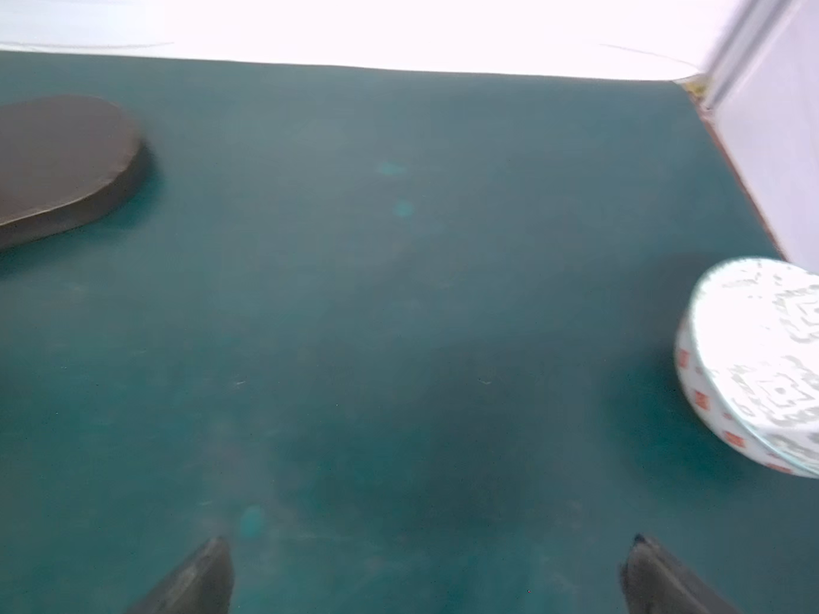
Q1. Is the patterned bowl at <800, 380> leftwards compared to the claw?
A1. No.

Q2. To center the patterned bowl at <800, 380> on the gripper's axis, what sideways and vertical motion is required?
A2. Right: 221 mm and down: 40 mm.

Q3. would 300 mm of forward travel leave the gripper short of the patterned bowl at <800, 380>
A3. No.

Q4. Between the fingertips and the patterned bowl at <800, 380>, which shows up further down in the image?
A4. The fingertips.

